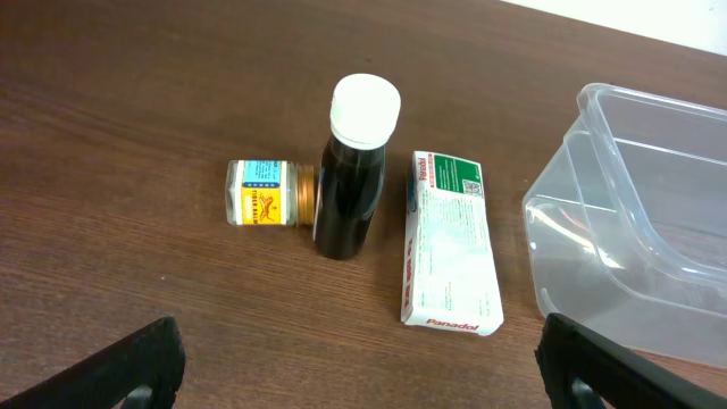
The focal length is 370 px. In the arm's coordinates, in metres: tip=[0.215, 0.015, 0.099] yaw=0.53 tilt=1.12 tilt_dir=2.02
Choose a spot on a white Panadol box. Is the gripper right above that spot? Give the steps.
White Panadol box: at (448, 241)
Spot straight below the gripper: below the image
Error right in the image ~ 0.067 m
Error up in the image ~ 0.088 m
Image right, in the arm's axes = (cos(yaw), sin(yaw)) = (cos(0.53), sin(0.53)) = (0.863, 0.506)
Image up, in the arm's axes = (-sin(yaw), cos(yaw)) = (-0.506, 0.863)
Move = error right * image right + error up * image up = 0.067 * (0.863, 0.506) + 0.088 * (-0.506, 0.863) = (0.013, 0.110) m
Target = tip + move = (0.215, 0.015) + (0.013, 0.110) = (0.228, 0.125) m
Distance to move = sqrt(0.013**2 + 0.110**2) = 0.111 m
Lined up (within 0.02 m)? 0.111 >= 0.02, so no
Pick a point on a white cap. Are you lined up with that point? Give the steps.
White cap: at (365, 110)
Spot straight below the gripper: below the image
Error right in the image ~ 0.002 m
Error up in the image ~ 0.098 m
Image right, in the arm's axes = (cos(yaw), sin(yaw)) = (cos(0.53), sin(0.53)) = (0.863, 0.506)
Image up, in the arm's axes = (-sin(yaw), cos(yaw)) = (-0.506, 0.863)
Move = error right * image right + error up * image up = 0.002 * (0.863, 0.506) + 0.098 * (-0.506, 0.863) = (-0.048, 0.086) m
Target = tip + move = (0.215, 0.015) + (-0.048, 0.086) = (0.167, 0.101) m
Distance to move = sqrt((-0.048)**2 + 0.086**2) = 0.098 m
Lined up (within 0.02 m)? 0.098 >= 0.02, so no
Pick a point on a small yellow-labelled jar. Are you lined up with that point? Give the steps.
Small yellow-labelled jar: at (269, 194)
Spot straight below the gripper: below the image
Error right in the image ~ -0.041 m
Error up in the image ~ 0.102 m
Image right, in the arm's axes = (cos(yaw), sin(yaw)) = (cos(0.53), sin(0.53)) = (0.863, 0.506)
Image up, in the arm's axes = (-sin(yaw), cos(yaw)) = (-0.506, 0.863)
Move = error right * image right + error up * image up = -0.041 * (0.863, 0.506) + 0.102 * (-0.506, 0.863) = (-0.087, 0.067) m
Target = tip + move = (0.215, 0.015) + (-0.087, 0.067) = (0.128, 0.082) m
Distance to move = sqrt((-0.087)**2 + 0.067**2) = 0.110 m
Lined up (within 0.02 m)? 0.110 >= 0.02, so no
